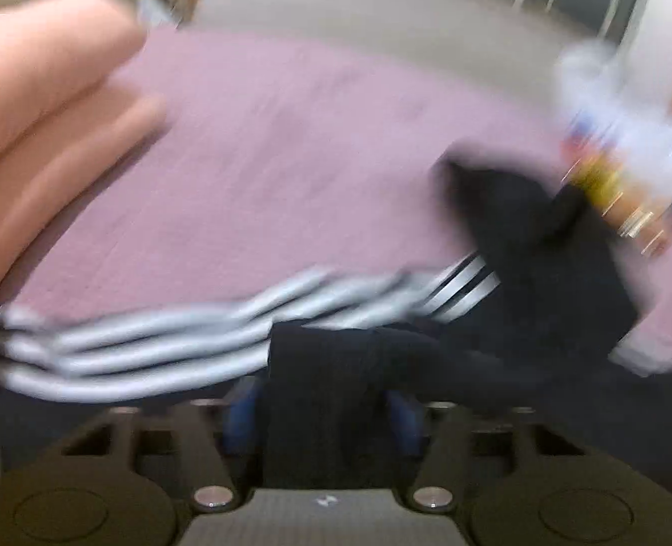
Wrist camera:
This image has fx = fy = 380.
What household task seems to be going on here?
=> folding clothes
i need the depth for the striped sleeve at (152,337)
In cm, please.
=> In camera coordinates, the striped sleeve at (152,337) has a depth of 20.7 cm.
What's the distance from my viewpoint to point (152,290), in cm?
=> The camera depth at point (152,290) is 24.7 cm.
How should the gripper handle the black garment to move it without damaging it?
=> pinch the fabric and lift gently
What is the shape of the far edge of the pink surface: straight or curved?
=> curved
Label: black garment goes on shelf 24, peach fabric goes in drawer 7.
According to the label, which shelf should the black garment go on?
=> shelf 24
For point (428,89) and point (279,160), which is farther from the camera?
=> Of point (428,89) and point (279,160), the more remote from the camera is point (428,89).
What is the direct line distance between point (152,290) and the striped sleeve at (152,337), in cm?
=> The vector from point (152,290) to the striped sleeve at (152,337) has a length of 5.2 cm.
